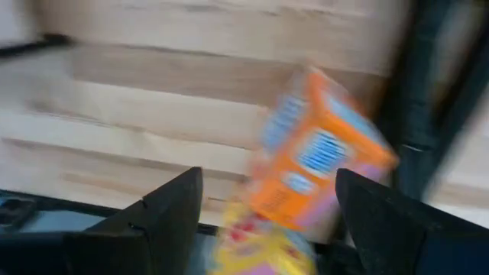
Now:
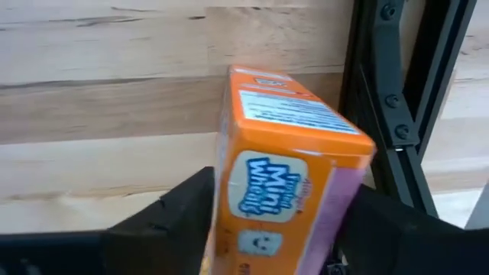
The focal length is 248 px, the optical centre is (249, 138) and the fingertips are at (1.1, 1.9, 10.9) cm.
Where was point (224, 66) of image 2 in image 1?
[286, 56]
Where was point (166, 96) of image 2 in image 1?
[235, 71]
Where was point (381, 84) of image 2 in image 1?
[414, 91]
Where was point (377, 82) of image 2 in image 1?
[409, 89]
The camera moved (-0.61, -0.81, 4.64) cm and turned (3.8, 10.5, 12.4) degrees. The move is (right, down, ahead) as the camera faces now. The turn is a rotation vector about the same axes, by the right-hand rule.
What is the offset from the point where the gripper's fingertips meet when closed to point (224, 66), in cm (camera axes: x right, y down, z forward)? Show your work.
In image 1: (286, 56)
Lens distortion: small
With the camera's turn undone = (286, 56) rotated by (-3.8, -10.5, -12.4) degrees = (224, 73)
Parallax in y = 73 - 66 = 7 px, too small to triangulate
Estimated depth ≈ 17.7 cm
Right of the camera = (x - centre x) · depth / focal length = (224 - 249) · 17.7 / 248 = -1.8 cm
Down from the camera = (y - centre y) · depth / focal length = (66 - 138) · 17.7 / 248 = -5.1 cm
Offset = (right, down, depth) - fingertips = (-1.8, -5.1, 17.7) - (1.1, 1.9, 10.9) = (-2.9, -7.0, 6.8) cm
If I closed now, would that point be between the fingertips? no
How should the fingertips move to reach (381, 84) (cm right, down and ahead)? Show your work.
In image 1: (414, 91)
Lens distortion: small
With the camera's turn undone = (414, 91) rotated by (-3.8, -10.5, -12.4) degrees = (343, 85)
Parallax in x = 343 - 381 = -38 px
Pixels from centre = 343 - 249 = 94 px
Depth = (focal length · move right - pixels from centre · move ahead) / parallax = (248 · (-0.61) - 94 · 4.64) / (-38) = (-151.28 - 436.16) / (-38) = -587.44 / (-38) = 15.5 cm
Right of the camera = (x - centre x) · depth / focal length = (381 - 249) · 15.5 / 248 = 8.2 cm
Down from the camera = (y - centre y) · depth / focal length = (84 - 138) · 15.5 / 248 = -3.4 cm
Offset = (right, down, depth) - fingertips = (8.2, -3.4, 15.5) - (1.1, 1.9, 10.9) = (7.1, -5.3, 4.6) cm
If I closed now, would that point be between the fingertips? no
